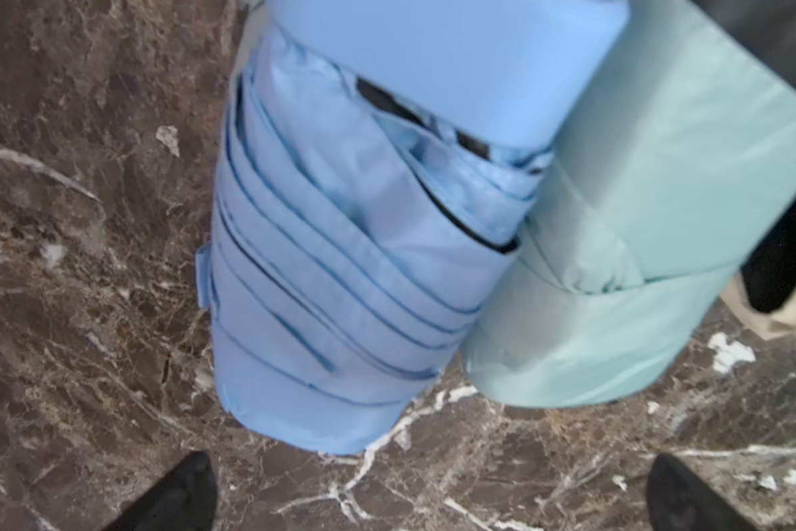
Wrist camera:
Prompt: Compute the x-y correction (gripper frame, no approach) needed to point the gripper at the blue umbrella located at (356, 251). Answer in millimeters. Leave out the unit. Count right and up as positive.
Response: [-14, 44]

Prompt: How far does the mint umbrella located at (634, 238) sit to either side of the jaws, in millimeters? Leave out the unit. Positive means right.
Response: 42

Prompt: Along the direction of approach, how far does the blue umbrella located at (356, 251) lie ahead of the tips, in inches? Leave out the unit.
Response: 0.5

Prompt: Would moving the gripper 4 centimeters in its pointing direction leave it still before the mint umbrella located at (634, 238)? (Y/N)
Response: N.

